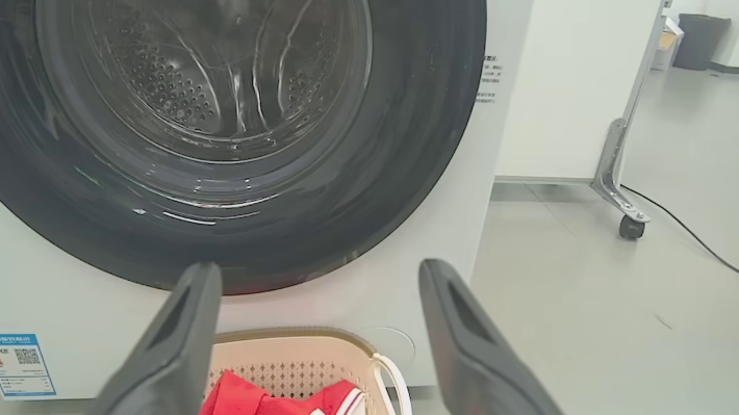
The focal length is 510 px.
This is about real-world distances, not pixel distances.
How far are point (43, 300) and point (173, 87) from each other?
284 millimetres

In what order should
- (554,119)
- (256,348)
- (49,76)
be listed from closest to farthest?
(49,76) < (256,348) < (554,119)

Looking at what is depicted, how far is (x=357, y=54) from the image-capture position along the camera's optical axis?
1.618ft

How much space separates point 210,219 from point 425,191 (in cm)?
21.5

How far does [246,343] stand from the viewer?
57.2 centimetres

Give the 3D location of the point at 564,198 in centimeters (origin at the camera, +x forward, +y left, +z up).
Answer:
(140.4, -50.9, 2.2)

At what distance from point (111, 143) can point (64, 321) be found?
237 mm

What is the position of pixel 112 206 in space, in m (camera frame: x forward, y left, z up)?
(0.474, 0.249, 0.001)

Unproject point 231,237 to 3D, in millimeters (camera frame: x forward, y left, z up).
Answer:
(507, 139, -32)

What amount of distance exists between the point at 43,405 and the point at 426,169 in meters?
0.543

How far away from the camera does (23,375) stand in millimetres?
573

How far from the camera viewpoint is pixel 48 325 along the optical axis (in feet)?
1.815

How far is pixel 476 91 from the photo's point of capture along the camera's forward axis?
461mm

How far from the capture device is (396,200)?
0.506 meters

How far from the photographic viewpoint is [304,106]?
1.697ft

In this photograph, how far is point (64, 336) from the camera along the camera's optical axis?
1.846 feet

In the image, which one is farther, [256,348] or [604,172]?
[604,172]

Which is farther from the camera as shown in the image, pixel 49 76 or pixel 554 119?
pixel 554 119

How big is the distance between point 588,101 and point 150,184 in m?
1.048

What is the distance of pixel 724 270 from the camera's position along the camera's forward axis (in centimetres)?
122.6

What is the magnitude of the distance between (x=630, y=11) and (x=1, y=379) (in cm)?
130.7

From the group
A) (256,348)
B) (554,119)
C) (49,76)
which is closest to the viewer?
(49,76)
